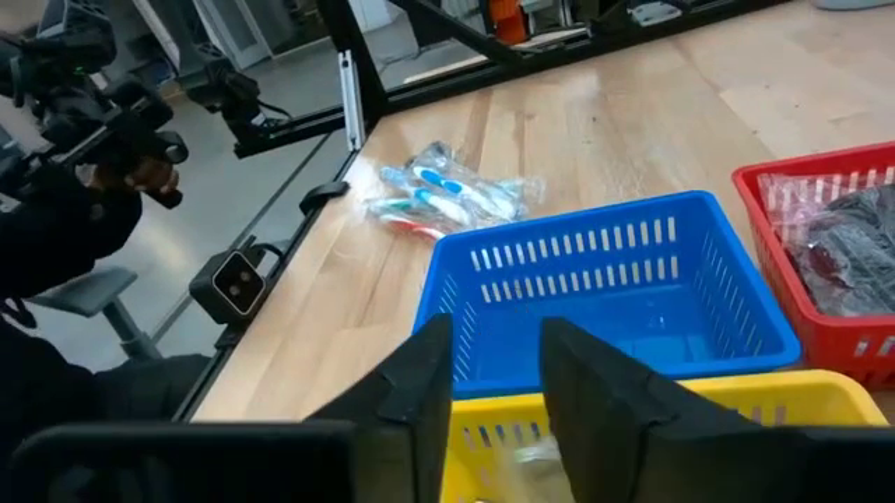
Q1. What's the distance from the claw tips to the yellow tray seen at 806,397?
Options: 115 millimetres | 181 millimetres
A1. 115 millimetres

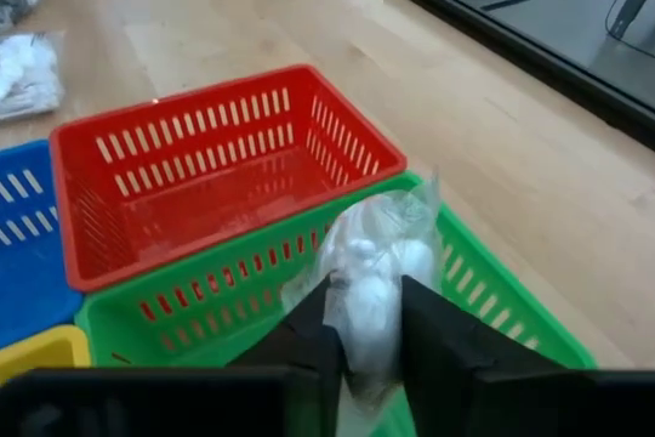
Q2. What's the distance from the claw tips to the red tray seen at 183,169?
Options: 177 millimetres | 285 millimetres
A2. 177 millimetres

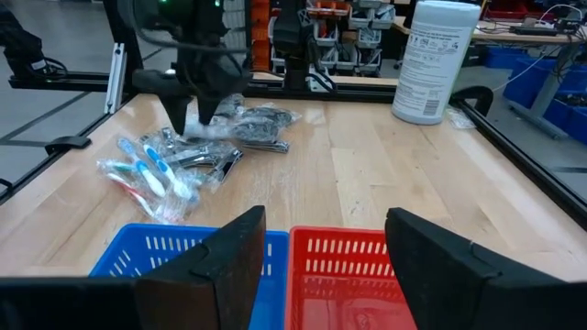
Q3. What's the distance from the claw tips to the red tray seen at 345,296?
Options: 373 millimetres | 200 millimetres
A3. 200 millimetres

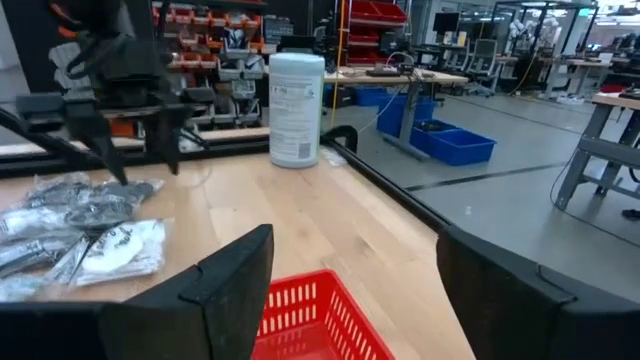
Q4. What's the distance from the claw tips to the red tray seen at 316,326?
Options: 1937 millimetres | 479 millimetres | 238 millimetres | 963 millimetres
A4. 238 millimetres

